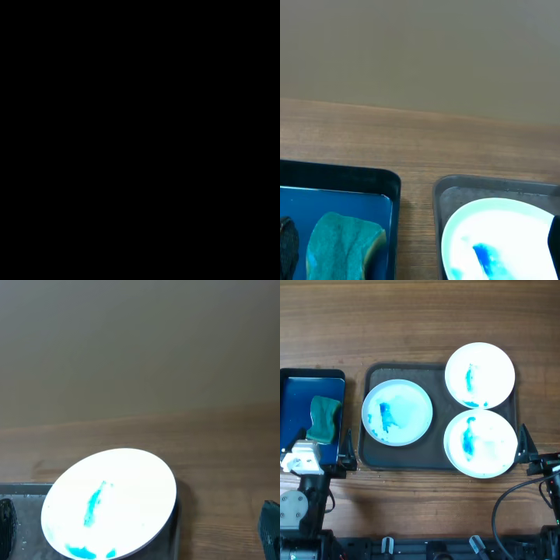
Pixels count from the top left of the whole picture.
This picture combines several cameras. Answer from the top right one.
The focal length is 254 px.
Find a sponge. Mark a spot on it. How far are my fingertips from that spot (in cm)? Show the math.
Where the fingertips would meet: pixel (421, 230), depth: about 9.5 cm
Sponge: pixel (346, 245), depth: about 24.3 cm
Ahead = object depth - fingertip depth = 24.3 - 9.5 = 14.8 cm
Right of the fingertips: about -7.4 cm
Down from the fingertips: about 6.7 cm
Straight-line distance = sqrt(ahead^2 + right^2 + down^2) = sqrt(14.8^2 + (-7.4)^2 + 6.7^2) = 17.9 cm
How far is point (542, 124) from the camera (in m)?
0.66
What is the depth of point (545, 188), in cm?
40.2
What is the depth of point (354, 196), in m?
0.34
